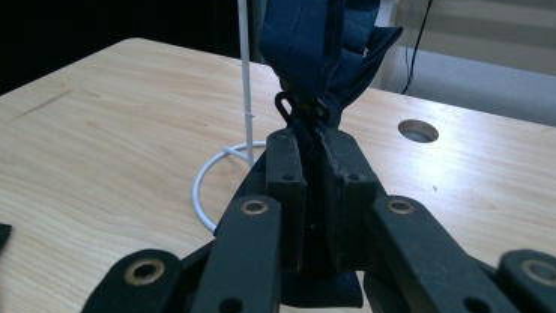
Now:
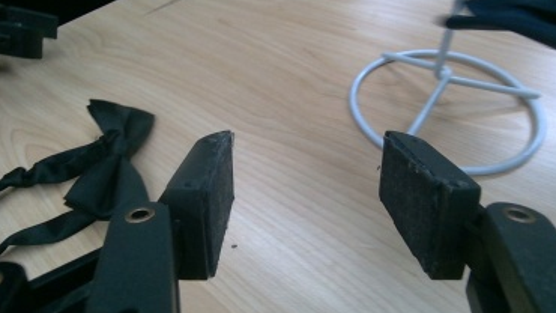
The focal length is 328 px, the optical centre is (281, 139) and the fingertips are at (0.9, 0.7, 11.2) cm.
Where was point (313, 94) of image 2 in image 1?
[164, 188]
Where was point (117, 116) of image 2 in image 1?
out of view
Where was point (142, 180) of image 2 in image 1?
out of view
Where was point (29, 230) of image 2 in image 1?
out of view
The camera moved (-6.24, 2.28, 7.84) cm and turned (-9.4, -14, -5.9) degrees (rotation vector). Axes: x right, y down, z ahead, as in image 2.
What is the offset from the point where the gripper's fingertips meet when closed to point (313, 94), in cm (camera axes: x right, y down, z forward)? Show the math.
Match in image 1: (164, 188)
Lens distortion: small
Corrected for the turn = (164, 188) rotated by (9.4, 14, 5.9) degrees = (248, 125)
Parallax in x = 248 - 313 = -65 px
Pixels from centre = 248 - 281 = -33 px
Depth = (focal length · move right - pixels from centre · move ahead) / parallax = (328 · (-6.24) - (-33) · 7.84) / (-65) = (-2046.72 - (-258.72)) / (-65) = -1788 / (-65) = 27.5 cm
Right of the camera = (x - centre x) · depth / focal length = (313 - 281) · 27.5 / 328 = 2.7 cm
Down from the camera = (y - centre y) · depth / focal length = (94 - 139) · 27.5 / 328 = -3.8 cm
Offset = (right, down, depth) - fingertips = (2.7, -3.8, 27.5) - (0.9, 0.7, 11.2) = (1.8, -4.5, 16.3) cm
Between the fingers? no
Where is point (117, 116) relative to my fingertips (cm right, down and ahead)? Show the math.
Match in image 1: out of view, so can't triangulate
Depth by eye ≈ 23.8 cm
Right of the camera = (x - centre x) · depth / focal length = (117 - 281) · 23.8 / 328 = -11.9 cm
Down from the camera = (y - centre y) · depth / focal length = (116 - 139) · 23.8 / 328 = -1.7 cm
Offset = (right, down, depth) - fingertips = (-11.9, -1.7, 23.8) - (0.9, 0.7, 11.2) = (-12.8, -2.4, 12.6) cm
Between the fingers? no
